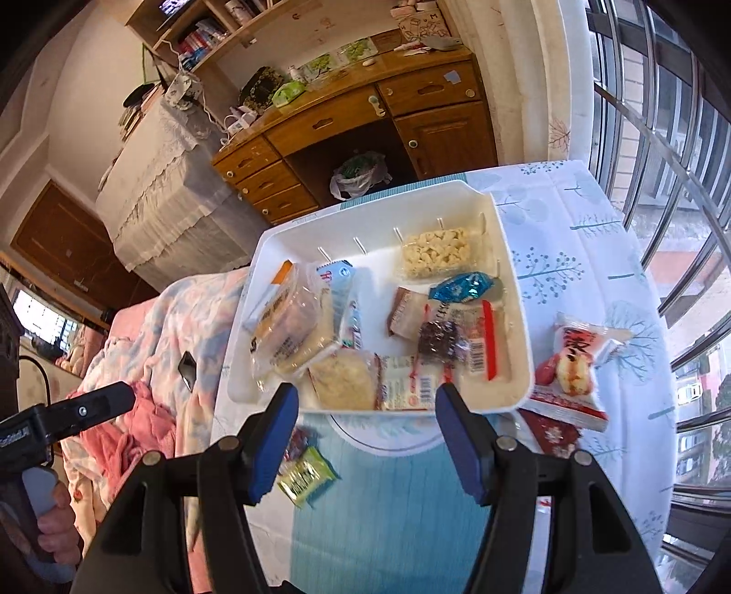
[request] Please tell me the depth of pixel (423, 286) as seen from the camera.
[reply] It's roughly 34.2 cm from the lens.
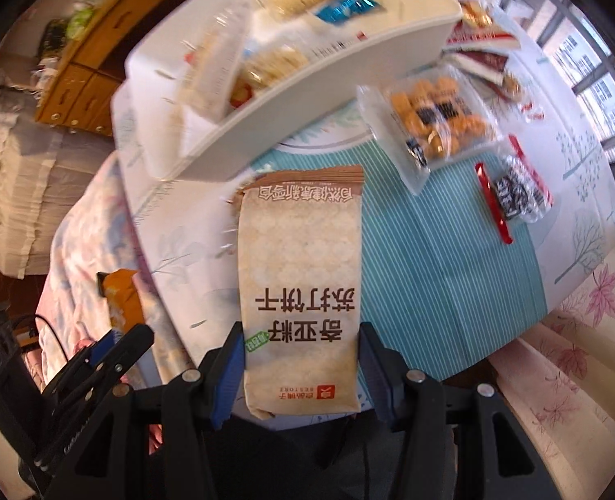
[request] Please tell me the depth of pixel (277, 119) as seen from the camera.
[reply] It's roughly 17.1 cm from the lens.
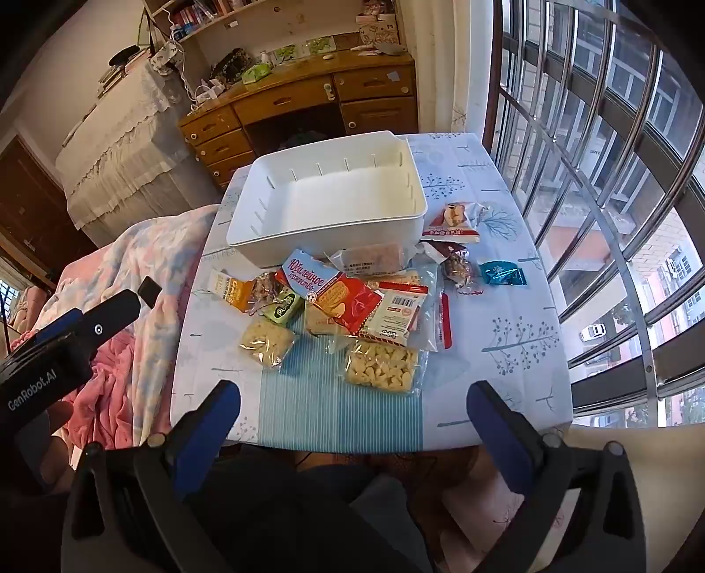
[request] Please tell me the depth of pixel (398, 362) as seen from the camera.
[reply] It's roughly 32.5 cm from the lens.
